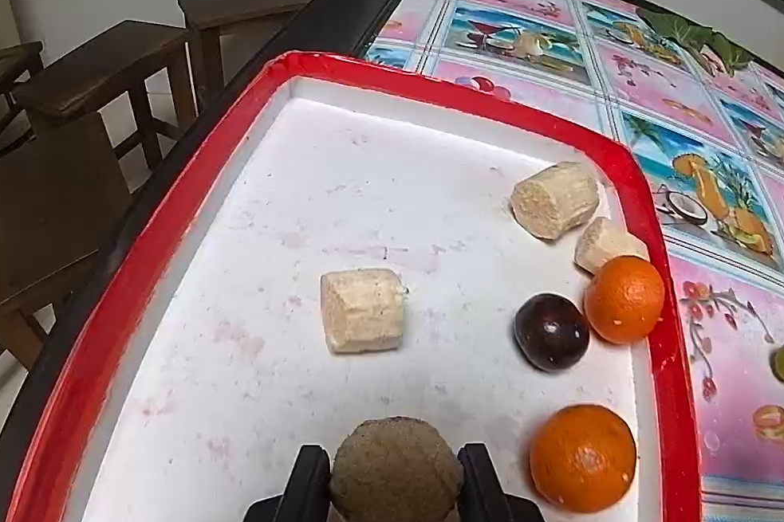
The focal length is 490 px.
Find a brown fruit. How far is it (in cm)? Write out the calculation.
Pixel: (396, 485)
Edge pixels: (334, 503), (452, 449)
Size in pixels = √((452 - 334)² + (503 - 449)²) = 130 px
Real size ≈ 3.0 cm
Depth = focal length × real size / size in pixels = 490 × 3.0 / 130 = 11.3 cm
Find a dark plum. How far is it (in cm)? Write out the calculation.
Pixel: (549, 332)
Edge pixels: (522, 304), (578, 360)
Size in pixels = √((578 - 522)² + (360 - 304)²) = 79 px
Real size ≈ 3.0 cm
Depth = focal length × real size / size in pixels = 490 × 3.0 / 79 = 18.6 cm
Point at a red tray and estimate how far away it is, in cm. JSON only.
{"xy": [670, 324], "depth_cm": 18.1}
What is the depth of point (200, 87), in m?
1.089
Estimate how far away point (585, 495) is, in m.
0.137
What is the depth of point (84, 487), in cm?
13.2
